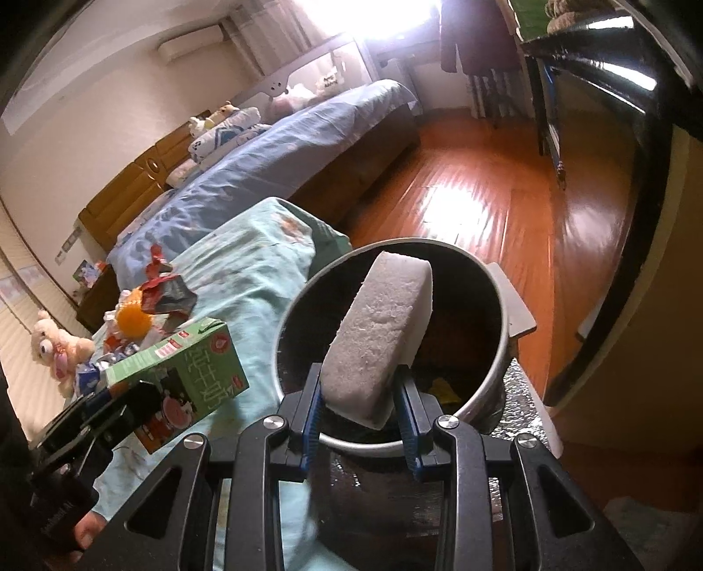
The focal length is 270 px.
Along the viewing direction, how far away is the round trash bin at pixel 501,352, in mm? roughly 151 mm
Estimate the camera's range to the grey-white sponge at pixel 380,338. Measure in mm. roughly 108 mm
Checking: how far is the teal flowered tablecloth at pixel 246,281 from my camera right now, in mm? roughly 260 mm
does the point at 396,92 exceed 2700 mm in distance from the camera
(yes/no) no
